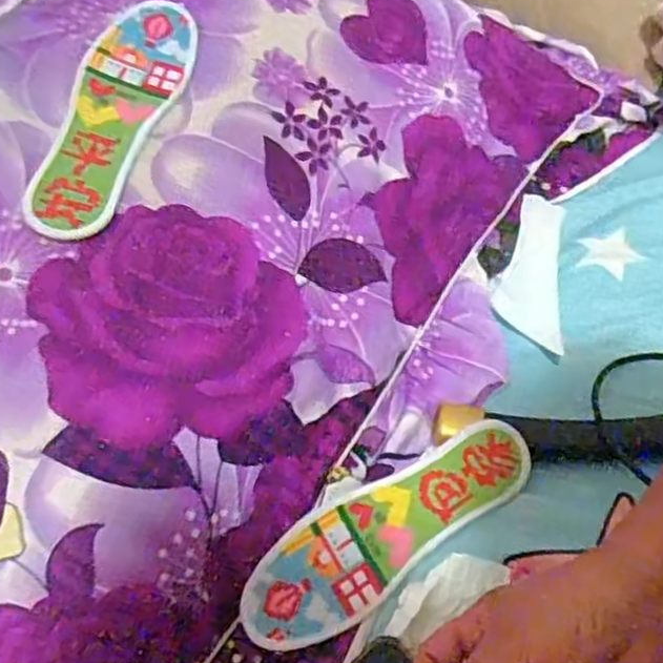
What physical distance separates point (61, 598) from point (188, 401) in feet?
0.408

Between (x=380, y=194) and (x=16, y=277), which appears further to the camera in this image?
(x=380, y=194)

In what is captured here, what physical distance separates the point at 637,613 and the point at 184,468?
0.244m

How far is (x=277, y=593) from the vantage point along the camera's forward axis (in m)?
0.455

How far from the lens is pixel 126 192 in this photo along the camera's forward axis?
0.477 meters

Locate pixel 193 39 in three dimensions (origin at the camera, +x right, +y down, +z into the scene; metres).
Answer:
(-0.101, -0.214, 0.540)

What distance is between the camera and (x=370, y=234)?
1.739 ft

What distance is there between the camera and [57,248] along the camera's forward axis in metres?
0.451

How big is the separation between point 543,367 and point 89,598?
35.2 centimetres

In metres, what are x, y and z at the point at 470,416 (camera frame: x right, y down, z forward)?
(0.099, 0.061, 0.528)

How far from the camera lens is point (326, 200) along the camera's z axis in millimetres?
522

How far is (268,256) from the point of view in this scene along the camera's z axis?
490 mm

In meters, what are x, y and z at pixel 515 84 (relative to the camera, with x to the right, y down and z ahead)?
(0.160, -0.215, 0.642)

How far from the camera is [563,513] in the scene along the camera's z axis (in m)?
0.491

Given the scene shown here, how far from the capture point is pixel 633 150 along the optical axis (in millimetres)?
680

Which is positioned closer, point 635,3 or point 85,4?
point 85,4

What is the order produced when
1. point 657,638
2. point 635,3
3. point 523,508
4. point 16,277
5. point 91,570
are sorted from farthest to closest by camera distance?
point 635,3, point 523,508, point 16,277, point 91,570, point 657,638

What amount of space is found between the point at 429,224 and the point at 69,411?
299 mm

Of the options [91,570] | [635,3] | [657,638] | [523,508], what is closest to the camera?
[657,638]

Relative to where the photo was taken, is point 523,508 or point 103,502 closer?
point 103,502

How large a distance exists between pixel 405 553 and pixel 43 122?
1.204 ft

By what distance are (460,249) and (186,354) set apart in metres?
0.252

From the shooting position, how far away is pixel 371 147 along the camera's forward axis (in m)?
0.548
